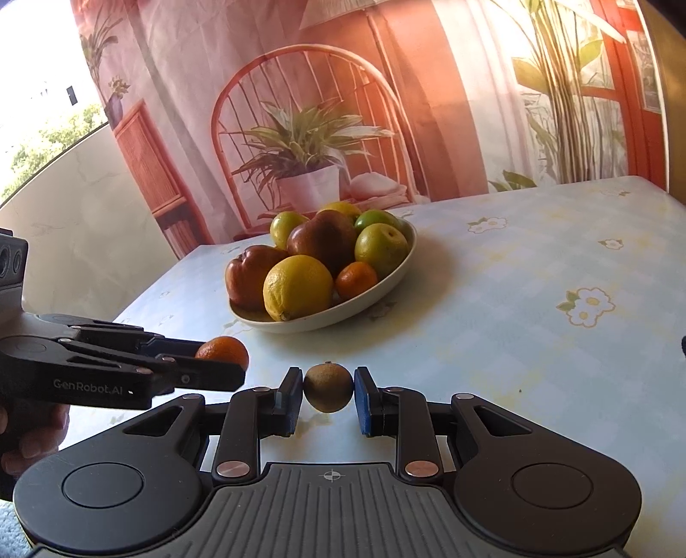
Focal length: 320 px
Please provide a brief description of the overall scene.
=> A bowl of assorted fruit rests on a table covered with a pale, flower-patterned cloth. In the foreground, a dark gripper holds a small round brown item, while a second gripper at the left holds an orange-coloured one. Behind the table are pinkish drapery, an arched chair and potted greenery.
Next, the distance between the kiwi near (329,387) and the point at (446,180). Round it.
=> Approx. 19 in
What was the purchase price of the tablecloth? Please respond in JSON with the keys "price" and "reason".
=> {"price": null, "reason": "The purchase price cannot be determined from a photo."}
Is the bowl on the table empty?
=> No, the bowl on the table is not empty.
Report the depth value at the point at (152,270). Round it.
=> Approx. 40 in
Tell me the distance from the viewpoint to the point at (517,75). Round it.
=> Approx. 13 in
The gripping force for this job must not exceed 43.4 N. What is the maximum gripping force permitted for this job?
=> The maximum permitted gripping force is 43.4 N.
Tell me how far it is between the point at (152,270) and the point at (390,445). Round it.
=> Approx. 44 in
